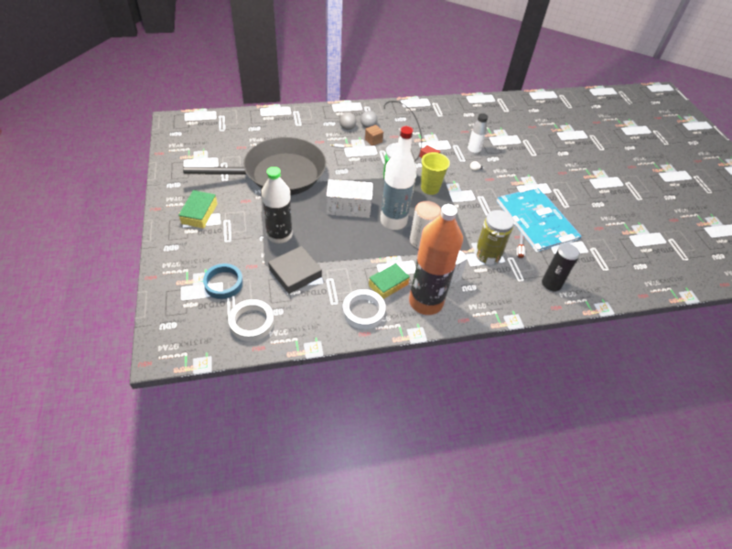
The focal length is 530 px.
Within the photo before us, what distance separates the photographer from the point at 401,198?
1373 millimetres

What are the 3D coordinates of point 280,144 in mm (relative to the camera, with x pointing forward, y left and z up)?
(1625, 263, 401)

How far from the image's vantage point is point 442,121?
180.8cm

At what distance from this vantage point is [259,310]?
1.26 meters

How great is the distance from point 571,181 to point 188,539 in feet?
5.14

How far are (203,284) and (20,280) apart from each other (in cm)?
125.2

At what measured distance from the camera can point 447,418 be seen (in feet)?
5.96

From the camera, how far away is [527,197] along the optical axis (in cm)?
156.7

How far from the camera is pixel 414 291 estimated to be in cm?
125.0

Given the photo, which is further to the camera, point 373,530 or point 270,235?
point 373,530

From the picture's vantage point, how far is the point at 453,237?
1.10 m

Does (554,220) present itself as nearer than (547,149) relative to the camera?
Yes

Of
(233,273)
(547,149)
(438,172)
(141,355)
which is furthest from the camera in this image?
(547,149)

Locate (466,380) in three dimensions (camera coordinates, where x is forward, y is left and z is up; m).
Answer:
(1.915, -0.364, -0.383)

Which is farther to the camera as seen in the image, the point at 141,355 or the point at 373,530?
the point at 373,530

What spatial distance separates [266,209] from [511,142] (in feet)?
2.94

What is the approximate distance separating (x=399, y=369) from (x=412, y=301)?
2.300 ft

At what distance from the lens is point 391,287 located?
4.233 ft

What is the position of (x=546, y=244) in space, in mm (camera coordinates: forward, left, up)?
(1446, -495, 81)

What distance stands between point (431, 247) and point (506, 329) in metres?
0.32

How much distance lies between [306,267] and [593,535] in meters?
1.20

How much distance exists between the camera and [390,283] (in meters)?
1.30

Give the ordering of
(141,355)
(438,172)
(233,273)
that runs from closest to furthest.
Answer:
(141,355)
(233,273)
(438,172)
